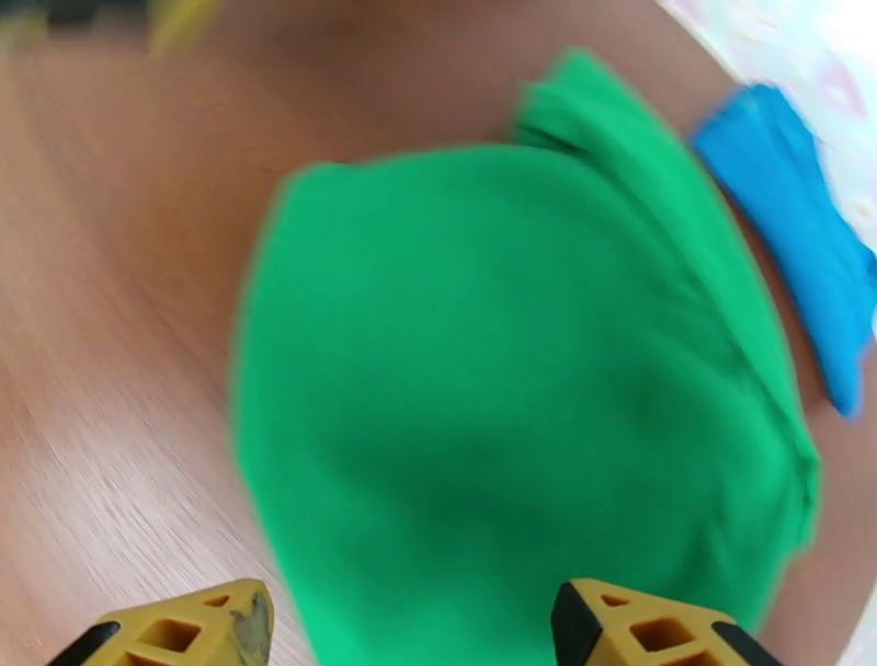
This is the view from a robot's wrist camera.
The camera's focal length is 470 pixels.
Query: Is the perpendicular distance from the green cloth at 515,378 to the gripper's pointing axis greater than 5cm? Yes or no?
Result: No.
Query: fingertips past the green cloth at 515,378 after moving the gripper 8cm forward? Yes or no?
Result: No.
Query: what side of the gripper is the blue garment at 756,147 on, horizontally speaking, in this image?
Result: right
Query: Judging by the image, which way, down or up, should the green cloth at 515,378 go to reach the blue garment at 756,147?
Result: up
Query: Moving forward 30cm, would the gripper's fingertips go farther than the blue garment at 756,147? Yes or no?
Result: Yes.
